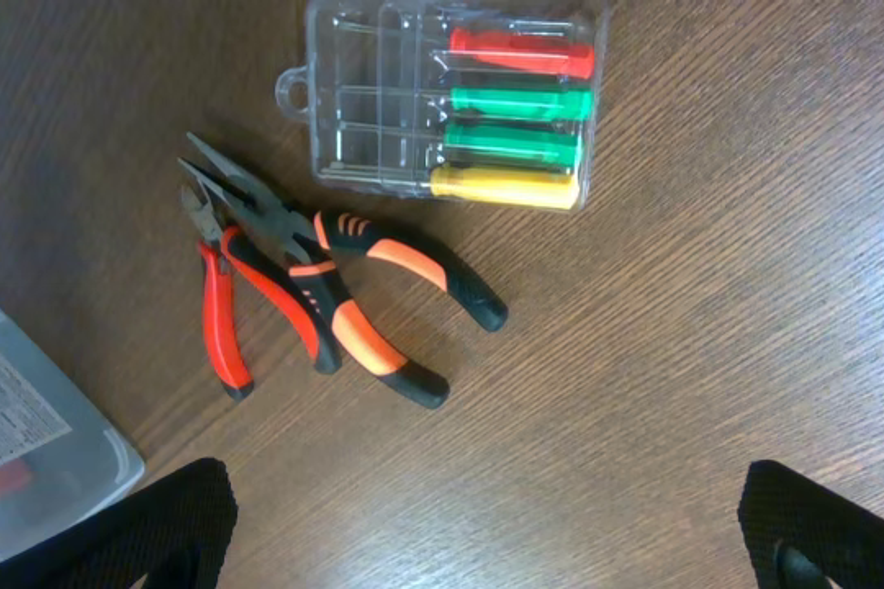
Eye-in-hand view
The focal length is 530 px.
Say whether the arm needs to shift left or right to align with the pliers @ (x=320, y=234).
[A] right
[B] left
B
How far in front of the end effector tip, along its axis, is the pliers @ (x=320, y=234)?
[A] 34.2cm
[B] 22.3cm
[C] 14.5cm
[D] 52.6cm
C
